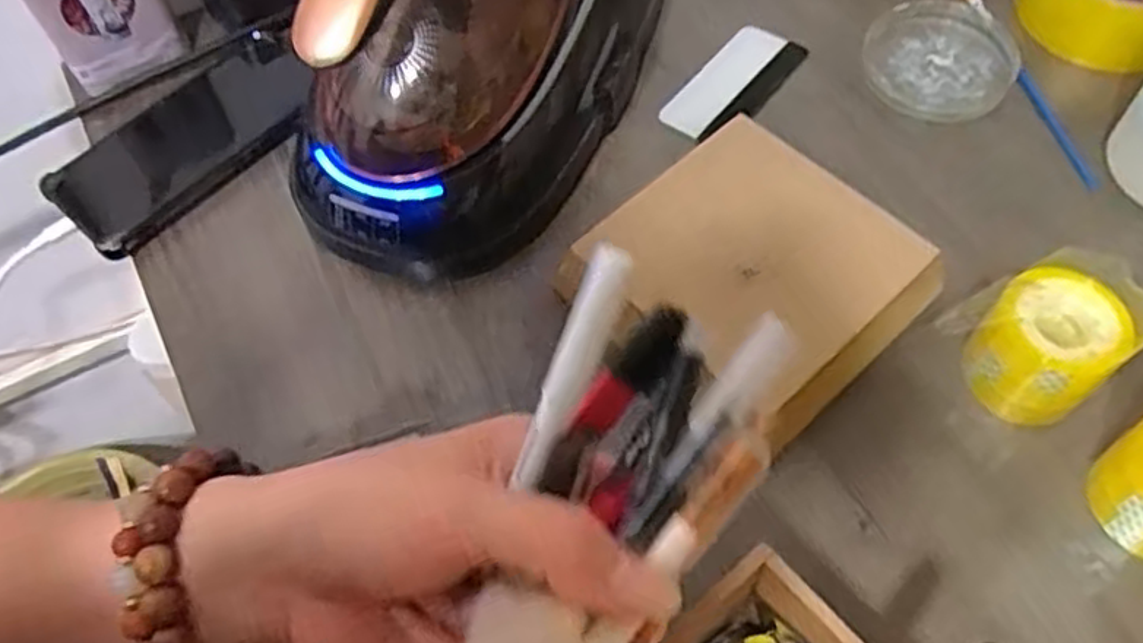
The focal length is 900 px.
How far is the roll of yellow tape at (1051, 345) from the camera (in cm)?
39.7
